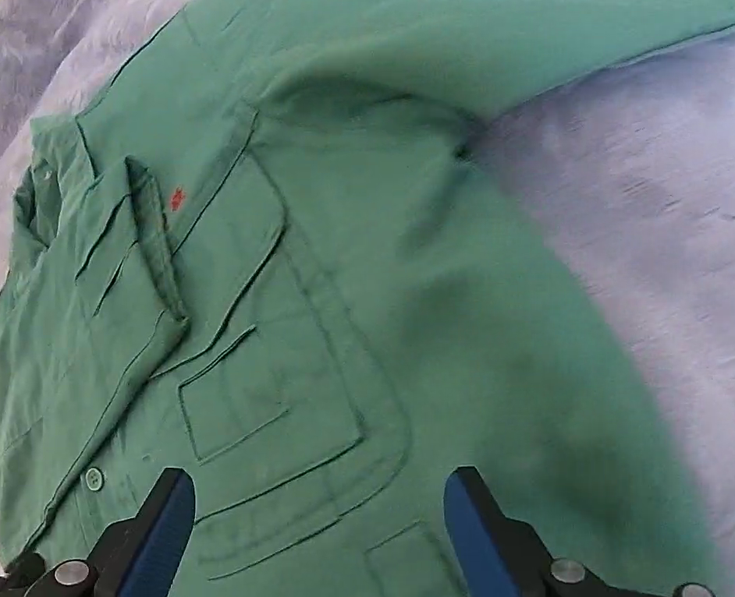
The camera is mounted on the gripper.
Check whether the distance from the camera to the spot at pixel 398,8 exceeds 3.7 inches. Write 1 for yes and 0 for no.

1

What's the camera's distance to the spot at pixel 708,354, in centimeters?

Depth: 10.5 centimeters.

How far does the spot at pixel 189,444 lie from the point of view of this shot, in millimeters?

The spot at pixel 189,444 sits about 194 millimeters away.

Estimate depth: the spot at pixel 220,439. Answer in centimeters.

Around 18.4 centimeters.

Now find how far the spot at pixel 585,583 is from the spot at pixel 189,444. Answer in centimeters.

I get 17.4 centimeters.

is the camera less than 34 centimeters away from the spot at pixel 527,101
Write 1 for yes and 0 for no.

1

